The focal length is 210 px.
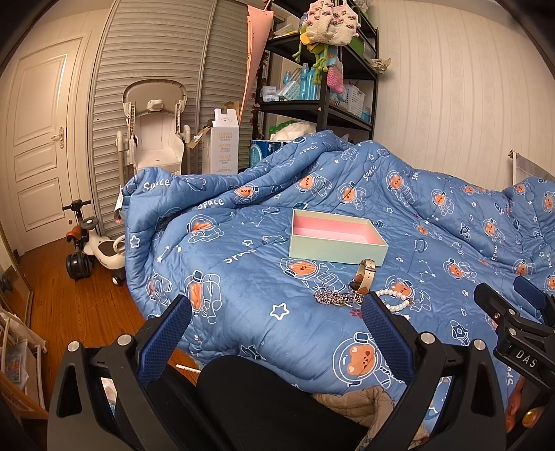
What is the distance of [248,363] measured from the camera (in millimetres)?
262

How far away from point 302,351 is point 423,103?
1.72 meters

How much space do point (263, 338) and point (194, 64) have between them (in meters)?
1.88

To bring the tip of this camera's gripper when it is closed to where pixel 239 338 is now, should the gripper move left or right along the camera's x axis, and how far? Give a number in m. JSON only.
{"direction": "left", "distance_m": 0.053}

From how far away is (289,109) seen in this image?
102.2cm

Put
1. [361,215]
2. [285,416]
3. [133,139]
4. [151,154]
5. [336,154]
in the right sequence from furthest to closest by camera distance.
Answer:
[151,154], [133,139], [336,154], [361,215], [285,416]

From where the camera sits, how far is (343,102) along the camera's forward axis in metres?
0.98

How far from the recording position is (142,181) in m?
0.43

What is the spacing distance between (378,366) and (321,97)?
41.23 inches

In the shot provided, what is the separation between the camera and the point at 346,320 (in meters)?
0.26

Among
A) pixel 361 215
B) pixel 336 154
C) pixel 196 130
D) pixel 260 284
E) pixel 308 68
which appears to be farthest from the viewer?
pixel 196 130

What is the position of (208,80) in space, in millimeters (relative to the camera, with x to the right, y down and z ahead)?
(-574, -1280, 1373)

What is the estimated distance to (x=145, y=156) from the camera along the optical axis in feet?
3.84

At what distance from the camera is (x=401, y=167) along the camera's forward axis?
0.67m

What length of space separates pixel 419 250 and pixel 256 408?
1.699 feet

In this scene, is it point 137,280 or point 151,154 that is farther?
point 151,154

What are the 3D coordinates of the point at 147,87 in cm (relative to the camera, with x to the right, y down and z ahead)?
(-88.1, -99.1, 98.6)

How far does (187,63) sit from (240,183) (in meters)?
1.43

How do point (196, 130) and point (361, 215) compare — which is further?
point (196, 130)

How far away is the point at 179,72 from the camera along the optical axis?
1158mm

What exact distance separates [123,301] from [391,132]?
2.11 meters

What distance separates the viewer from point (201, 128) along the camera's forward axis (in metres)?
1.54

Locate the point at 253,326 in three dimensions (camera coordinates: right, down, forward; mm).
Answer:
(-31, 124, 266)

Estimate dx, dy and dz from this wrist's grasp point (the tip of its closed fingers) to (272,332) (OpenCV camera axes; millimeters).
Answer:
(-6, 92, 124)

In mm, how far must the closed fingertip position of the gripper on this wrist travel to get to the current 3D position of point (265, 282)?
199

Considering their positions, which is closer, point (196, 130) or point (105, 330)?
point (105, 330)

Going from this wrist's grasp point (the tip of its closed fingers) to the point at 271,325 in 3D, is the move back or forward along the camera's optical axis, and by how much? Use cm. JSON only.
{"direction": "forward", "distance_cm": 12.9}
